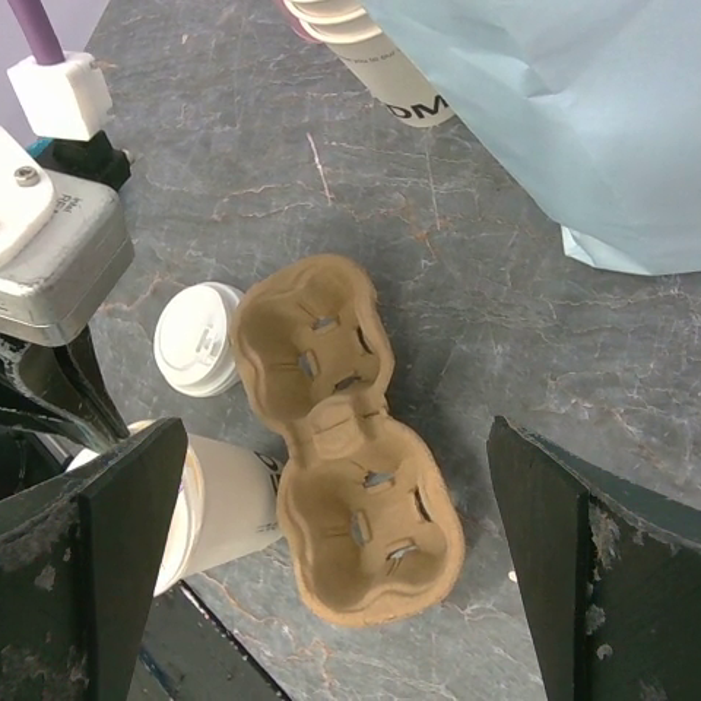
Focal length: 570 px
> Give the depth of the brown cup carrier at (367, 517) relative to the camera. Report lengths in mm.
356
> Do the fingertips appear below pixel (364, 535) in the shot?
no
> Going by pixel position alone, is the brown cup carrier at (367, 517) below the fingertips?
yes
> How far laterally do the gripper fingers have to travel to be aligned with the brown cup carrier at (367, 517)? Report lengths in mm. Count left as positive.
-17
